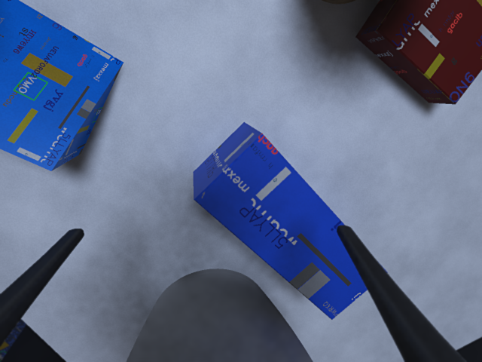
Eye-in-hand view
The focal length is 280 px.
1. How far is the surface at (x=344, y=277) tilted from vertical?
90 deg
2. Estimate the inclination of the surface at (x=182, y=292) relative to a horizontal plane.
77 deg
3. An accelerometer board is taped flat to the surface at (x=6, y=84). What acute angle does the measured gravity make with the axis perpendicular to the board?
33 deg
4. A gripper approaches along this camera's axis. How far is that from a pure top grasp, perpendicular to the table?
21 deg
